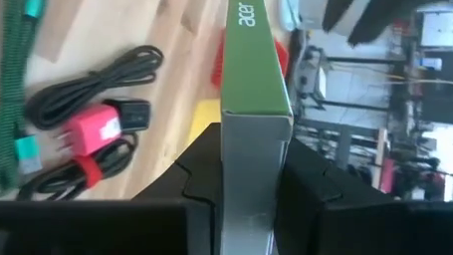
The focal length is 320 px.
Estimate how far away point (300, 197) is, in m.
0.068
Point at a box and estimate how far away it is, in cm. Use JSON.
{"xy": [255, 102], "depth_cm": 7.5}
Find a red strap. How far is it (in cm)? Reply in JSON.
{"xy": [87, 162], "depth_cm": 28.7}
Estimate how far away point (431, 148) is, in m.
2.914
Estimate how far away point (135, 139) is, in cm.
34.7
